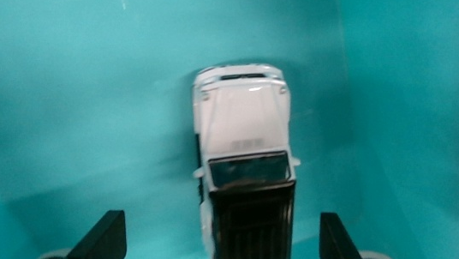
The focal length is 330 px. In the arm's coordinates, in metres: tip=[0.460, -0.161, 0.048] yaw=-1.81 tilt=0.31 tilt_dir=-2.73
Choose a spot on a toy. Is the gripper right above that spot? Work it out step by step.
Toy: at (244, 174)
Where the gripper would land: (225, 217)
Gap right in the image ~ 0.012 m
Gap up in the image ~ 0.018 m
Image right, in the arm's axes = (cos(yaw), sin(yaw)) = (cos(-1.81), sin(-1.81)) = (-0.237, -0.972)
Image up, in the arm's axes = (-sin(yaw), cos(yaw)) = (0.972, -0.237)
Move = gap right * image right + gap up * image up = 0.012 * (-0.237, -0.972) + 0.018 * (0.972, -0.237) = (0.015, -0.016) m
Goal = tip + move = (0.460, -0.161) + (0.015, -0.016) = (0.475, -0.177) m
Distance to move = sqrt(0.015**2 + (-0.016)**2) = 0.022 m
Lined up (within 0.02 m)? 0.022 >= 0.02, so no
